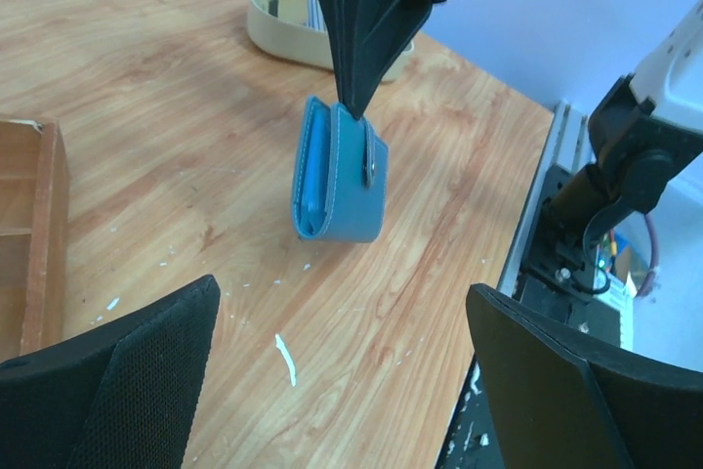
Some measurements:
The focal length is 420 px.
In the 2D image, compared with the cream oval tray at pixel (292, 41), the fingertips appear lower.
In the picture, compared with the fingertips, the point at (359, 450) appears lower.
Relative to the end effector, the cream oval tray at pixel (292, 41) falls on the left.
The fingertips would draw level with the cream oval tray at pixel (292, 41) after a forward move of 35.4 centimeters.
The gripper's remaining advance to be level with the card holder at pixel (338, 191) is 7.9 centimeters.
